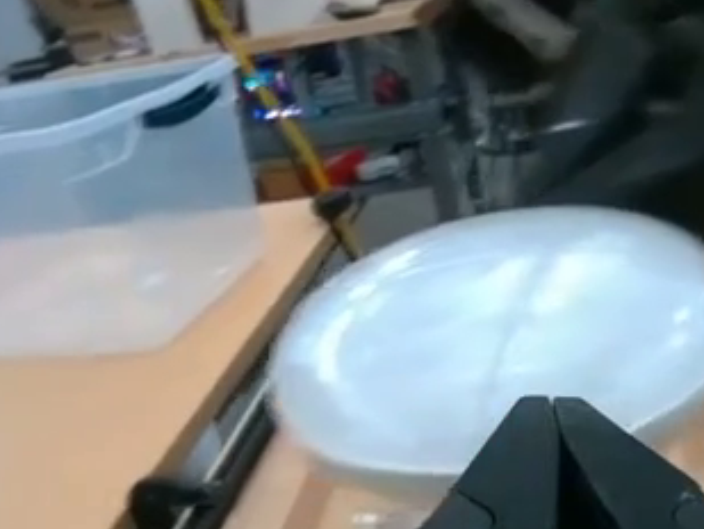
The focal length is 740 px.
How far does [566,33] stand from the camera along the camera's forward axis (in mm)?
245

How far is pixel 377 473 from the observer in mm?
120

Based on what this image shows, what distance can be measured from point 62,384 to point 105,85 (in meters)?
0.395

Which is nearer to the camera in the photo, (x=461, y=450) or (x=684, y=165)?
(x=461, y=450)

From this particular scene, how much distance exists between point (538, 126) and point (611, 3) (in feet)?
0.148

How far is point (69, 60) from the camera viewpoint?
2712 mm

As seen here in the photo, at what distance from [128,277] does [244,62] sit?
1.089ft

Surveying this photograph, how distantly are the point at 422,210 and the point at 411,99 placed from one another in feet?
1.529

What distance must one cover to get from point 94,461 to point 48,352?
0.867ft

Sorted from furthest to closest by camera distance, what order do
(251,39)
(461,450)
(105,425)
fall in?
1. (251,39)
2. (105,425)
3. (461,450)

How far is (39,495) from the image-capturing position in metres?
0.679

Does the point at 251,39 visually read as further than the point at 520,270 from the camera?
Yes

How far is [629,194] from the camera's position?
196 mm

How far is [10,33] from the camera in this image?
5.584m

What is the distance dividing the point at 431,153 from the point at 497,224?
2.347 meters

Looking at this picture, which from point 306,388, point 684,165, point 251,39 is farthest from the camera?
point 251,39

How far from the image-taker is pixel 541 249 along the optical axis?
0.154 m

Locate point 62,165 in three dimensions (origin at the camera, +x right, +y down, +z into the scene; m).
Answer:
(-0.266, -0.092, 0.763)

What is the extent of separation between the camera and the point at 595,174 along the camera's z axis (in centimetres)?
20.1

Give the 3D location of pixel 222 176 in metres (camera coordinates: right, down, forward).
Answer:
(-0.151, -0.105, 0.948)

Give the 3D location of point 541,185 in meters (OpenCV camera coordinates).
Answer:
(0.053, -0.022, 0.203)

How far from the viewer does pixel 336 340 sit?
0.150 meters

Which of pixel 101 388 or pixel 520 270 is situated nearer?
pixel 520 270
